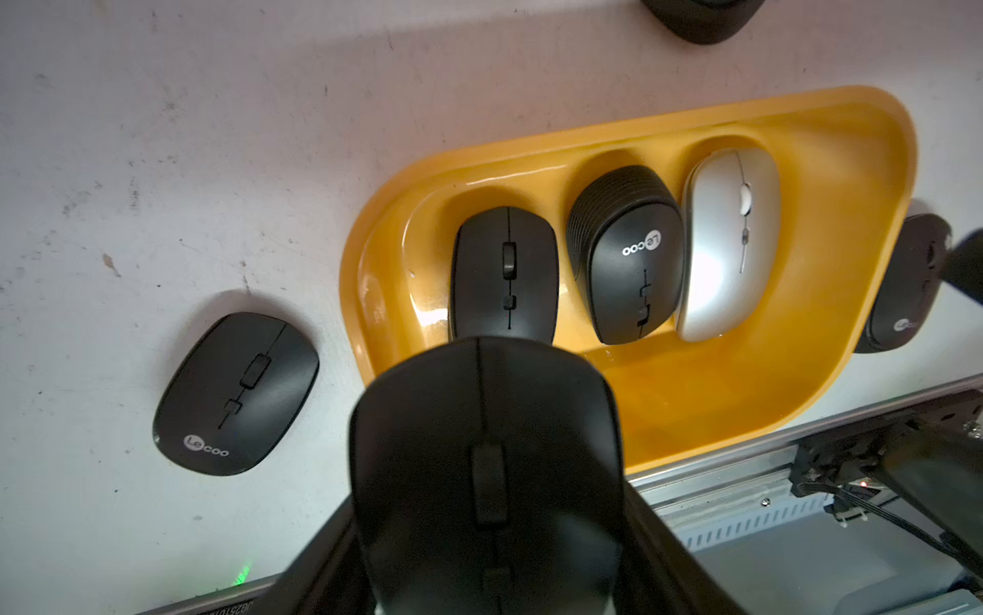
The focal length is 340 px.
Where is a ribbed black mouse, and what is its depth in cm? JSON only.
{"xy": [626, 236], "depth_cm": 16.7}
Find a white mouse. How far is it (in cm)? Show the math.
Position in the image: (732, 199)
Endpoints: (723, 333), (736, 149)
Apparent size = sqrt((736 - 723)**2 + (333 - 149)**2) = 184 px
Actual size ~ 10.4 cm
Distance = focal length * actual size / apparent size = 340 * 10.4 / 184 = 19.2 cm
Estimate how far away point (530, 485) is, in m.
0.069
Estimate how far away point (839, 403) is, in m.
0.309
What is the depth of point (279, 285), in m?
0.179
